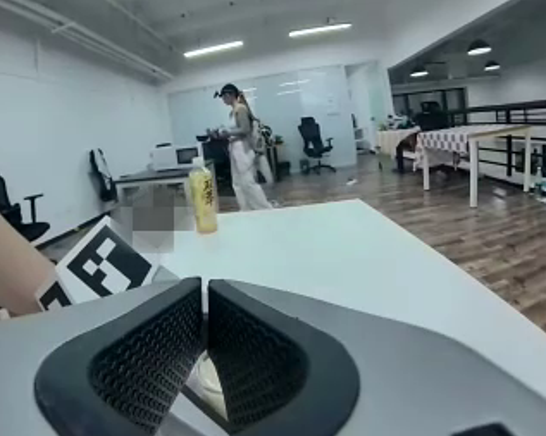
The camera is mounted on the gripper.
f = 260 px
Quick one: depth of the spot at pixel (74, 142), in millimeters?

2425 mm

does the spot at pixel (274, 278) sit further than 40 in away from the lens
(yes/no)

no

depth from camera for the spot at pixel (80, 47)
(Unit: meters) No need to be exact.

2.25 m

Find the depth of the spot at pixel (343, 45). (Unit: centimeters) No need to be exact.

460 cm

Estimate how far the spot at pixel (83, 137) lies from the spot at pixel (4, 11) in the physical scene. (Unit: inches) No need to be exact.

69 in

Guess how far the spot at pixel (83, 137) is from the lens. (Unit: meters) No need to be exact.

2.56 m

